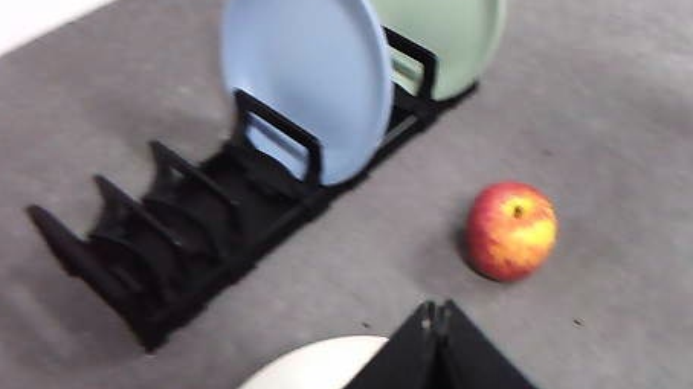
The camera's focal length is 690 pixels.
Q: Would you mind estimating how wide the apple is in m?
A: about 0.070 m
